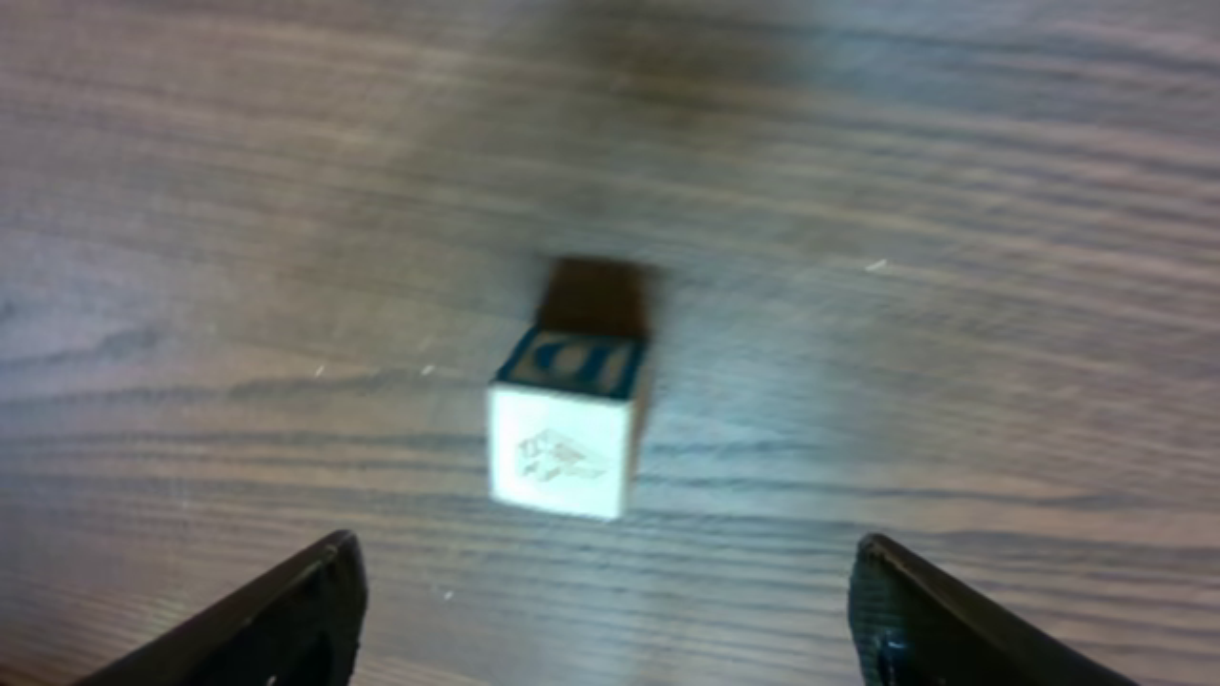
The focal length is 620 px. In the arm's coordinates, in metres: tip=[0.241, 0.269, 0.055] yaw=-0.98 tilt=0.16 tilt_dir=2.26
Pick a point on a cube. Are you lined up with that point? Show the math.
Cube: pixel (565, 387)
Going straight down, the gripper lands at: (632, 439)
Gap right in the image ≈ -0.015 m
Gap up in the image ≈ 0.009 m
Image right, in the arm's axes = (cos(yaw), sin(yaw)) = (cos(-0.98), sin(-0.98)) = (0.557, -0.830)
Image up, in the arm's axes = (-sin(yaw), cos(yaw)) = (0.830, 0.557)
Move = gap right * image right + gap up * image up = -0.015 * (0.557, -0.830) + 0.009 * (0.830, 0.557) = (-0.001, 0.017) m
Target = tip + move = (0.241, 0.269) + (-0.001, 0.017) = (0.240, 0.286) m
Distance to move = sqrt((-0.001)^2 + 0.017^2) = 0.017 m
Lined up (within 0.02 m)? 0.017 < 0.02, so yes
